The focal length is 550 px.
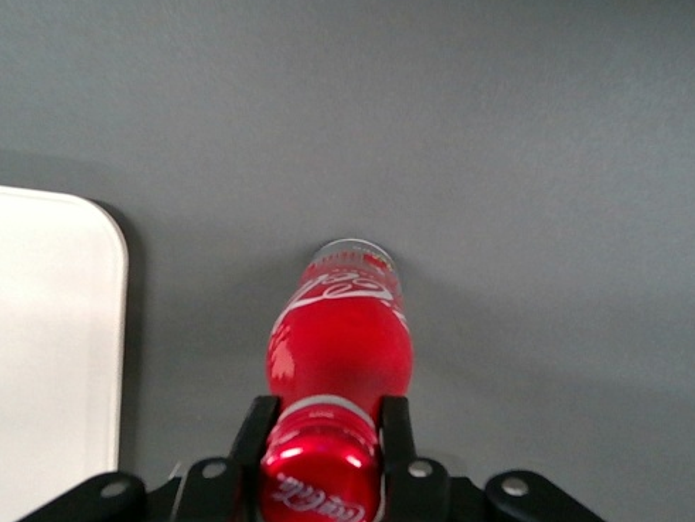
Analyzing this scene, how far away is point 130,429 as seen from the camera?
0.32 meters

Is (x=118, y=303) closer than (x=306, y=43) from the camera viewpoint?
No

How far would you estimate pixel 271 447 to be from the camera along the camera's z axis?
0.12 m

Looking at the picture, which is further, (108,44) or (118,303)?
(118,303)

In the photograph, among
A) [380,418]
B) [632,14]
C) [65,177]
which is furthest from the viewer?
[65,177]

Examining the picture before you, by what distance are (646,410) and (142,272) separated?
0.957 ft

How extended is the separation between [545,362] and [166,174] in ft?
0.76

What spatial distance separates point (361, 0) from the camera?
0.884 feet

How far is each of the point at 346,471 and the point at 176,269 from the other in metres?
0.21

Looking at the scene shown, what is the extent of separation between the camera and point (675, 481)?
0.31 metres

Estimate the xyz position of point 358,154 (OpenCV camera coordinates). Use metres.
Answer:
(0.006, -0.056, 0.284)

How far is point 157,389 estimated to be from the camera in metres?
0.31

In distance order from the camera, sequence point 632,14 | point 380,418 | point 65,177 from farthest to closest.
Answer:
point 65,177
point 632,14
point 380,418

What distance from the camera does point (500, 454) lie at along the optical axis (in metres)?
0.31

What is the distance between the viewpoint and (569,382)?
0.998ft

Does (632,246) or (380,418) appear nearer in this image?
(380,418)

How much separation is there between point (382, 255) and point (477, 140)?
7.8 centimetres

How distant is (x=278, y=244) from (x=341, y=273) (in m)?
0.09

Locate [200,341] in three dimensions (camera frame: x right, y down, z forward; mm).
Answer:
(-82, 45, 307)

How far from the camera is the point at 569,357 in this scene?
302 millimetres

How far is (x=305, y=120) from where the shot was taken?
0.925 feet

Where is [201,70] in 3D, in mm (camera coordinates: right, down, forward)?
(-75, -99, 278)

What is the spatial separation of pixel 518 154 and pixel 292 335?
0.559ft
